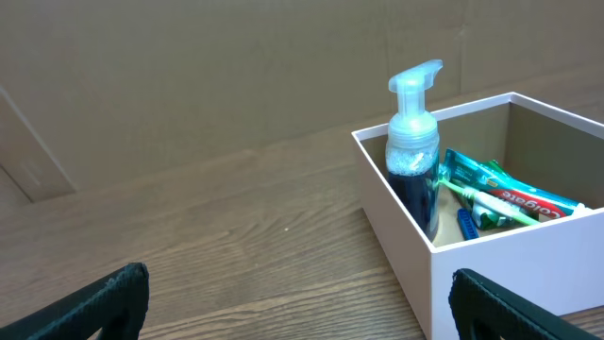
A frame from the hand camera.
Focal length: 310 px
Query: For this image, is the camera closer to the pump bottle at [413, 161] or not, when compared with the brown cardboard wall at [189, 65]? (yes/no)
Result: Yes.
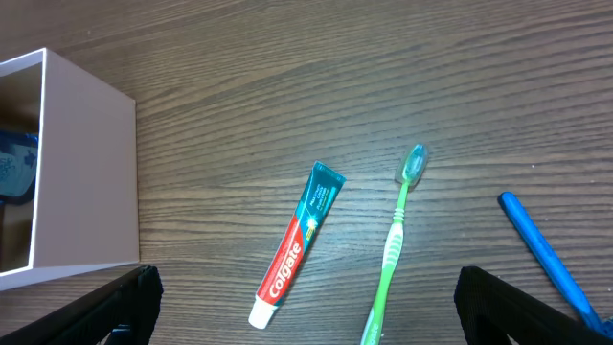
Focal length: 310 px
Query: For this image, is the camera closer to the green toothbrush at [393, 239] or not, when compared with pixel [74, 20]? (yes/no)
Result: Yes.
